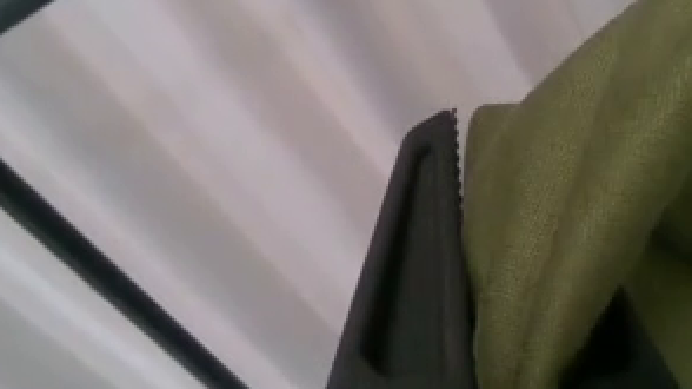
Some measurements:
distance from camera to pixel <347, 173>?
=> 129 cm from the camera.
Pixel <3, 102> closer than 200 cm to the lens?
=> Yes
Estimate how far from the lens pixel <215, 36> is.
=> I'd say 113 cm.
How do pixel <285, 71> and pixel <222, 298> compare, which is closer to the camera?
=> I'd say pixel <285, 71>.
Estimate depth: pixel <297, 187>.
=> It's 129 cm away.
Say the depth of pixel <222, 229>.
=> Depth: 132 cm.
